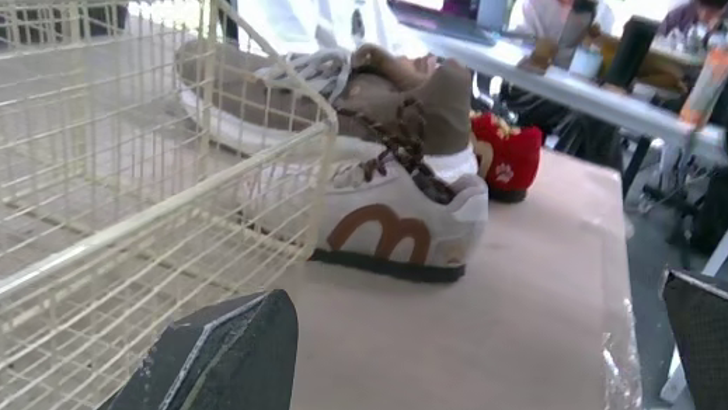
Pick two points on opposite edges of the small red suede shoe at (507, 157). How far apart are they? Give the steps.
Actual size ≈ 7.2 cm
Endpoints: (507, 124), (507, 201)
Size in pixels = 201 − 124 = 77 px
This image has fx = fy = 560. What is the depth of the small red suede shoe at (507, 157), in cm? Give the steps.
Depth = focal length × actual size / size in pixels = 560 × 7.2 / 77 = 52.4 cm
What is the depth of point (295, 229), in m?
0.353
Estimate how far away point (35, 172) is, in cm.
35.9
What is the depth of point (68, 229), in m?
0.323
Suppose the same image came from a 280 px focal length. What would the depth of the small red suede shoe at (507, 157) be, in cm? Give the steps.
Depth = focal length × actual size / size in pixels = 280 × 7.2 / 77 = 26.2 cm
